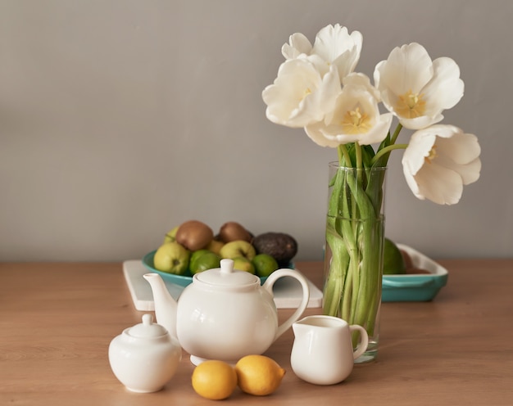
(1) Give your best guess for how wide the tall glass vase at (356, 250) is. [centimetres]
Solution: 7.2 centimetres
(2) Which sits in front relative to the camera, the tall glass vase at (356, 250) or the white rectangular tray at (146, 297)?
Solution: the tall glass vase
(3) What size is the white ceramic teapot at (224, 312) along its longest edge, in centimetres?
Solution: 18.4 centimetres
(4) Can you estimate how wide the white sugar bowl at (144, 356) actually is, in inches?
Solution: 3.3 inches
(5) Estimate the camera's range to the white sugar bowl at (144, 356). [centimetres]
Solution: 133.5 centimetres
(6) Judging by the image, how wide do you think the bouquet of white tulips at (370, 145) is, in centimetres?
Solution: 25.4 centimetres
